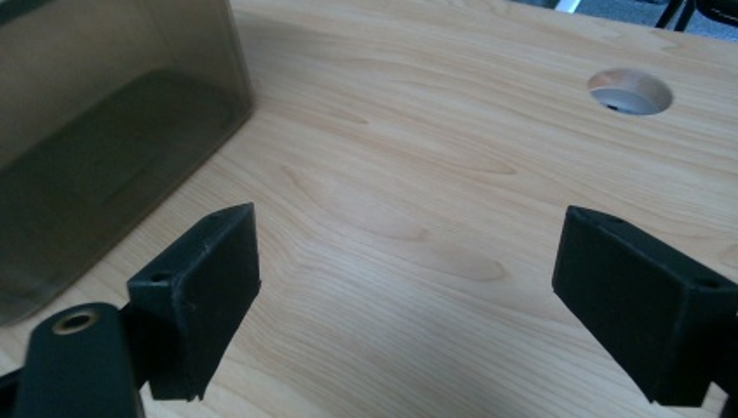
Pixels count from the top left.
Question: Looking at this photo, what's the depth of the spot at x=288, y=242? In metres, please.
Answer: Its depth is about 0.199 m.

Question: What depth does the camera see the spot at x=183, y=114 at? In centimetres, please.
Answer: Approximately 27.2 cm.

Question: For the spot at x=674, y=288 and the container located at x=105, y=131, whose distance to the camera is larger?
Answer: The container located at x=105, y=131 is the farther one.

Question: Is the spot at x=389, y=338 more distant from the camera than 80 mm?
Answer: yes

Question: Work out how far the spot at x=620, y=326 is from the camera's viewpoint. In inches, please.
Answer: Around 3.0 in.

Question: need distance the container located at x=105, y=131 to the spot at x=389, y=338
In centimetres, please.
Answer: Straight line: 24.7 cm.

